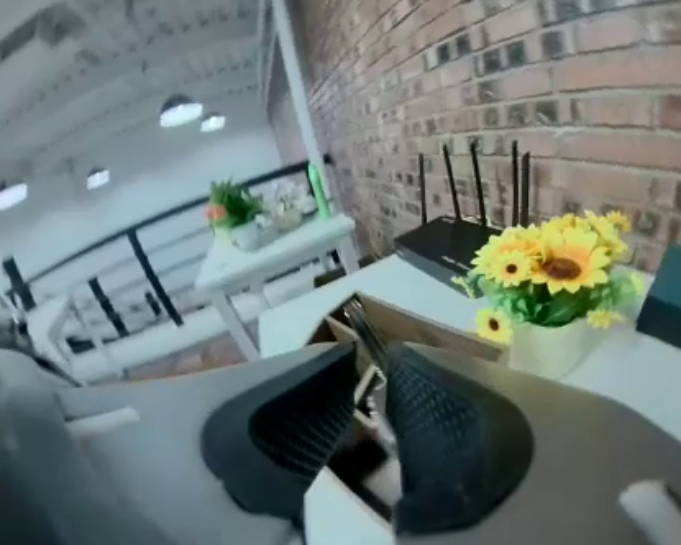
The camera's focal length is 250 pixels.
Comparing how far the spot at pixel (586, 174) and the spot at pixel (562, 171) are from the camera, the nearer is the spot at pixel (586, 174).
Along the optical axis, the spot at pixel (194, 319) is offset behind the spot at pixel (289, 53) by 961 millimeters.
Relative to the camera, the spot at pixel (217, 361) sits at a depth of 1672 millimeters.
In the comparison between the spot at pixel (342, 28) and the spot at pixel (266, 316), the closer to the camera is the spot at pixel (266, 316).
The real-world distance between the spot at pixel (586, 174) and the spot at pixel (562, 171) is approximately 49 millimeters.
